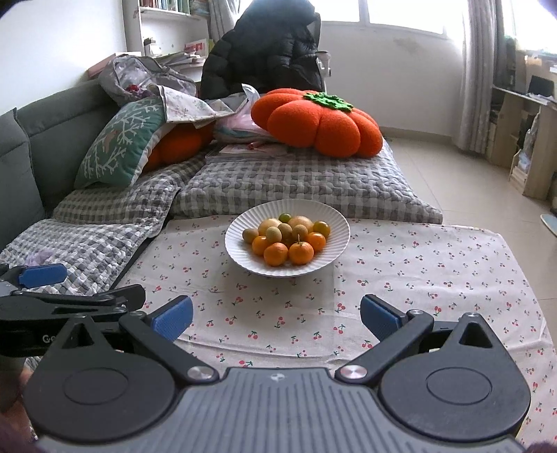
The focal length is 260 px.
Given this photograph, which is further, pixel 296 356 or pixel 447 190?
pixel 447 190

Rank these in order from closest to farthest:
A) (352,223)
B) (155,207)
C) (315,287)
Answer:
(315,287)
(352,223)
(155,207)

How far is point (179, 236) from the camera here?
1.719 ft

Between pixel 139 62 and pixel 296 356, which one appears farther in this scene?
pixel 139 62

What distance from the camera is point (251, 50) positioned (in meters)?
1.079

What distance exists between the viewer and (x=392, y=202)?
49.3 cm

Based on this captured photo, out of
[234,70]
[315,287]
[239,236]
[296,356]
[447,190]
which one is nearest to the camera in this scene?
[296,356]

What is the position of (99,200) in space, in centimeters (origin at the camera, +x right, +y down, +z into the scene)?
(-51.0, -10.5, 61.5)

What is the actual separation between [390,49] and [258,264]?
7.629ft

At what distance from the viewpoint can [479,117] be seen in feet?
5.004

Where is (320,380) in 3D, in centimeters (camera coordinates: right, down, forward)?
(1.1, 3.4, 5.4)

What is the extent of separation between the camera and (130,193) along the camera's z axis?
1.921 feet

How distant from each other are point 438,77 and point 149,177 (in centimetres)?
239.6

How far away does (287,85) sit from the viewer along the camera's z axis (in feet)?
3.329

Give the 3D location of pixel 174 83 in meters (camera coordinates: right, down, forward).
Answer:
(-0.454, -0.680, 0.944)

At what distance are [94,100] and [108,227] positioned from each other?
2.369ft

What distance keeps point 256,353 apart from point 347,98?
7.710ft

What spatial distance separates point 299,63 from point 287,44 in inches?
7.65

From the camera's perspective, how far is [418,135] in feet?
6.681

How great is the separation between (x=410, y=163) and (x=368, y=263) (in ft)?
5.227

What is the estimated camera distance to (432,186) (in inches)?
53.93

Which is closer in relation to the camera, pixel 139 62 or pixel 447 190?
pixel 139 62

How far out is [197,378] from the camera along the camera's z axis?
5.4 cm
